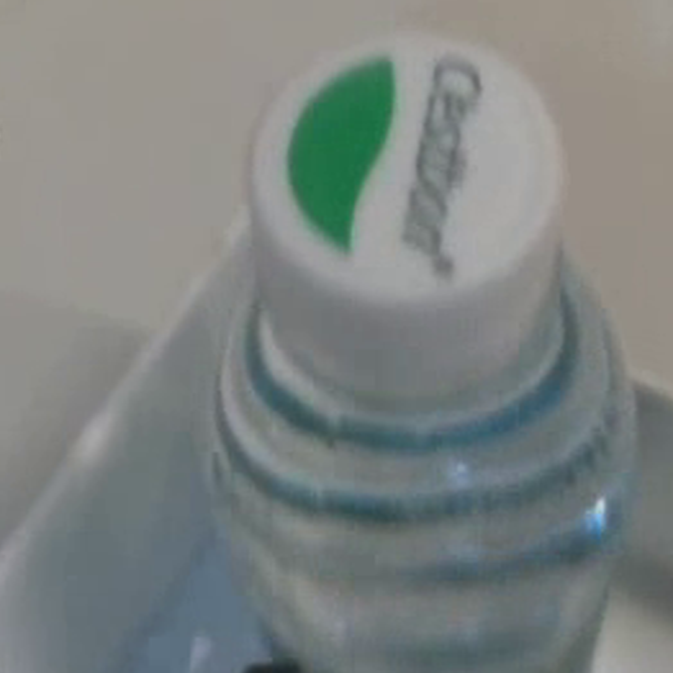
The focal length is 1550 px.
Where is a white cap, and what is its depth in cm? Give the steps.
Pixel: (409, 155)
Endpoints: (405, 34), (405, 396)
Size in the image = 396 − 34 = 362 px
Physical size ≈ 4.1 cm
Distance = focal length × physical size ÷ size in the image = 1550 × 4.1 ÷ 362 = 17.6 cm
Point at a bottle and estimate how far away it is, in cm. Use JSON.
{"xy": [419, 468], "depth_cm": 19.2}
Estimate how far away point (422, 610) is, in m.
0.21
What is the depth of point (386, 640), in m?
0.22
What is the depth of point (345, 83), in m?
0.17
